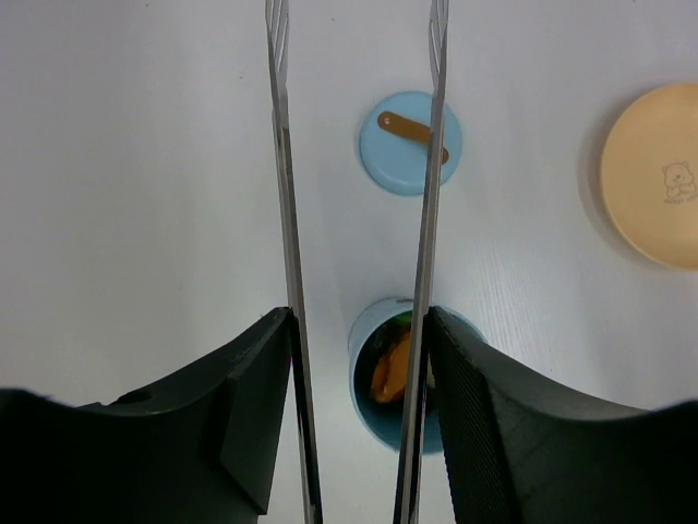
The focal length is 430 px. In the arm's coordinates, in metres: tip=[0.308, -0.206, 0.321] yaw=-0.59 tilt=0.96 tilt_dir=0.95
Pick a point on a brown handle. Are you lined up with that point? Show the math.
Brown handle: pixel (396, 124)
Going straight down, the gripper lands at: (349, 306)
Gap right in the picture ≈ 0.048 m
Gap up in the picture ≈ 0.184 m
Picture right, in the arm's axes = (cos(yaw), sin(yaw)) = (cos(-0.59), sin(-0.59)) = (0.831, -0.556)
Picture up, in the arm's axes = (-sin(yaw), cos(yaw)) = (0.556, 0.831)
Move = gap right × picture right + gap up × picture up = 0.048 × (0.831, -0.556) + 0.184 × (0.556, 0.831) = (0.142, 0.126) m
Goal = tip + move = (0.308, -0.206) + (0.142, 0.126) = (0.450, -0.080) m
Distance to move = √(0.142² + 0.126²) = 0.190 m
Lined up (within 0.02 m)? 0.190 ≥ 0.02, so no
